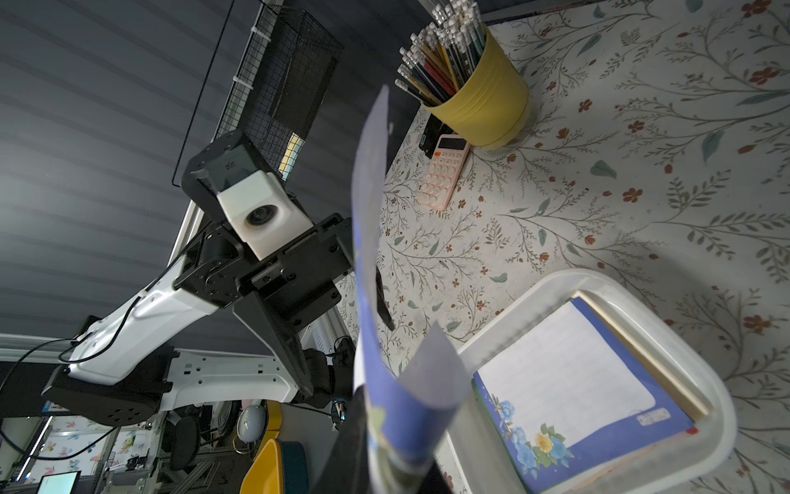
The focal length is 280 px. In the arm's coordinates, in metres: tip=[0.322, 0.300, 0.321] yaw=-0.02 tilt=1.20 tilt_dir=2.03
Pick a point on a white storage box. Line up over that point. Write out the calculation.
White storage box: at (681, 455)
Where the gripper would land: (620, 409)
Offset right in the picture ≈ 0.030 m
Offset up in the picture ≈ -0.030 m
Picture right, in the arm's axes = (cos(yaw), sin(yaw)) = (cos(-0.02), sin(-0.02)) = (1.000, -0.020)
Picture up, in the arm's axes = (-sin(yaw), cos(yaw)) = (0.020, 1.000)
Move = offset right * picture right + offset up * picture up = 0.030 * (1.000, -0.020) + (-0.030) * (0.020, 1.000) = (0.029, -0.031) m
Goal = tip + move = (0.322, 0.300) + (0.029, -0.031) = (0.351, 0.269) m
Length of the move = sqrt(0.029^2 + (-0.031)^2) = 0.042 m
Lined up before the move (within 0.02 m)? 0.042 >= 0.02, so no
